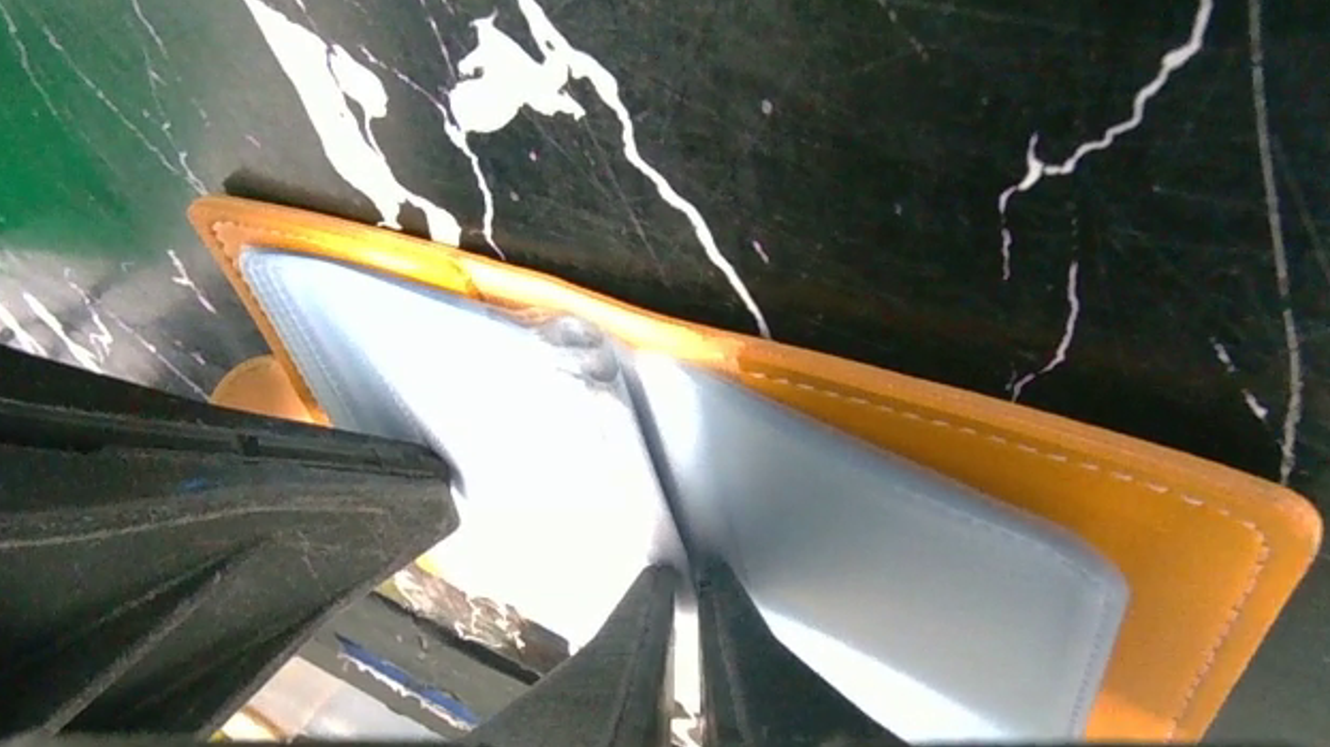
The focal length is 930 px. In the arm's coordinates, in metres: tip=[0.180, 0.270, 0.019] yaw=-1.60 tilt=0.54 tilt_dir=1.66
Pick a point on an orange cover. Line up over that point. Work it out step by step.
Orange cover: pixel (1205, 532)
Going straight down, the gripper lands at: (707, 545)
Gap right in the picture ~ 0.056 m
Gap up in the picture ~ 0.058 m
Picture right, in the arm's axes = (cos(yaw), sin(yaw)) = (cos(-1.60), sin(-1.60)) = (-0.029, -1.000)
Picture up, in the arm's axes = (-sin(yaw), cos(yaw)) = (1.000, -0.029)
Move = gap right * picture right + gap up * picture up = 0.056 * (-0.029, -1.000) + 0.058 * (1.000, -0.029) = (0.056, -0.058) m
Target = tip + move = (0.180, 0.270) + (0.056, -0.058) = (0.236, 0.212) m
Distance to move = sqrt(0.056**2 + (-0.058)**2) = 0.081 m
Lined up already (within 0.02 m)? 0.081 >= 0.02, so no
